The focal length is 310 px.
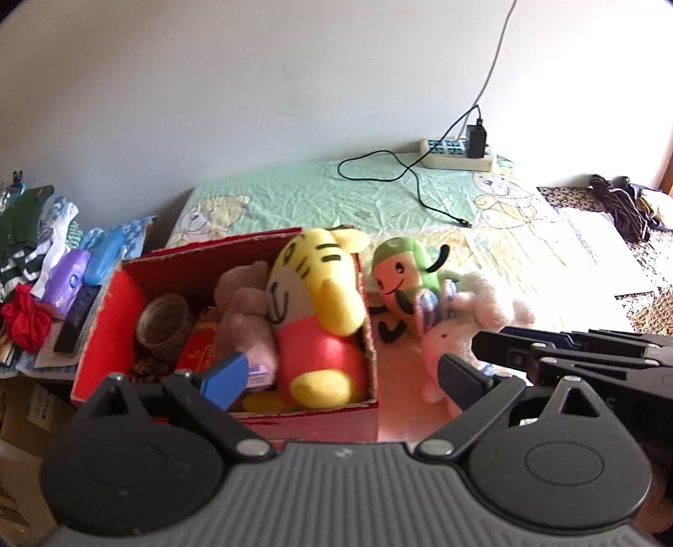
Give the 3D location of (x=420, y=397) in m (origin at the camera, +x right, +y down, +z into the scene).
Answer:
(0.081, 0.130, 0.322)

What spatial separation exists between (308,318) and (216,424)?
185 mm

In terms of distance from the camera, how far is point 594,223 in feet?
2.136

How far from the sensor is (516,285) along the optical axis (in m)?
0.414

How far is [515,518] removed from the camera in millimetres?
37

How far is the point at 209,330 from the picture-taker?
0.344 meters

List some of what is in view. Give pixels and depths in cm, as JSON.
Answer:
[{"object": "plain grey-white plaster wall", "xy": [253, 105], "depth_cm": 57.0}]

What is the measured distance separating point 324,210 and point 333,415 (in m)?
0.423

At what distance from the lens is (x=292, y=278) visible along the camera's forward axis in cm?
26.0

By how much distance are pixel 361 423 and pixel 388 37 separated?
0.653m

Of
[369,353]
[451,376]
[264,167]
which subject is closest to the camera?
[451,376]

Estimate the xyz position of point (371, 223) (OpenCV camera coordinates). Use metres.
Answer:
(0.042, -0.095, 0.527)

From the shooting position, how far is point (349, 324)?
0.765 feet

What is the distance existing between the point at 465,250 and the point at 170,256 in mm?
418

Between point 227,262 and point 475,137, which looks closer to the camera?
point 227,262

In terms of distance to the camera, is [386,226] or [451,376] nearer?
[451,376]

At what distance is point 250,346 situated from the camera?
9.54 inches

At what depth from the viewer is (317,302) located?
0.244 m
